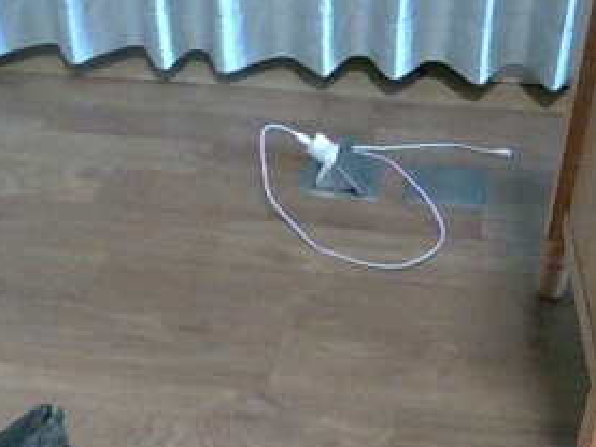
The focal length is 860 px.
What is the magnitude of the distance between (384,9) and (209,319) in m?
0.730

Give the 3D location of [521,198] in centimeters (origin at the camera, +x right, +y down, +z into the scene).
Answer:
(32.5, -3.5, 124.0)

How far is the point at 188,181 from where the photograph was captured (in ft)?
4.103

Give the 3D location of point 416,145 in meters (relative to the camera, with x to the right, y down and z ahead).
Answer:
(0.190, -0.124, 1.377)

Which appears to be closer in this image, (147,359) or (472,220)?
(147,359)

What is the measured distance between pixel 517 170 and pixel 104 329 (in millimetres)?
683

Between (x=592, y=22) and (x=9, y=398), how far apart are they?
68.9 centimetres

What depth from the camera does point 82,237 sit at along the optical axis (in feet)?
3.675

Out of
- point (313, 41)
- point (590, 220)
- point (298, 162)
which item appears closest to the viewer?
point (590, 220)

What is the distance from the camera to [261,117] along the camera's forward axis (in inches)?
57.03

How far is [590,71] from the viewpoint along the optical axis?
2.796 feet

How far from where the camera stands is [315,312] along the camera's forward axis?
100.0cm

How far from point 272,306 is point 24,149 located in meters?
0.542

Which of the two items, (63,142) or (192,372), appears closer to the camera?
(192,372)

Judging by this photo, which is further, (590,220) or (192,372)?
(192,372)

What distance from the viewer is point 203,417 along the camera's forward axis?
852 millimetres

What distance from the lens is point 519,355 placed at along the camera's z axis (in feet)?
3.078

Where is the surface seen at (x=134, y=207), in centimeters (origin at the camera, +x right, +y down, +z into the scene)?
(-22.2, -2.1, 118.6)

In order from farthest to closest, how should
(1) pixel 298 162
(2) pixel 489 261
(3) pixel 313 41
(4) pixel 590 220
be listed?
1. (3) pixel 313 41
2. (1) pixel 298 162
3. (2) pixel 489 261
4. (4) pixel 590 220

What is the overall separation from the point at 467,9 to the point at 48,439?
1.457 m

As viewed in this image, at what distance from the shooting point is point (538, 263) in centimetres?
109.6

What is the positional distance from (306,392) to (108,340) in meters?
0.231

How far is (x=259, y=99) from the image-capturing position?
4.953ft
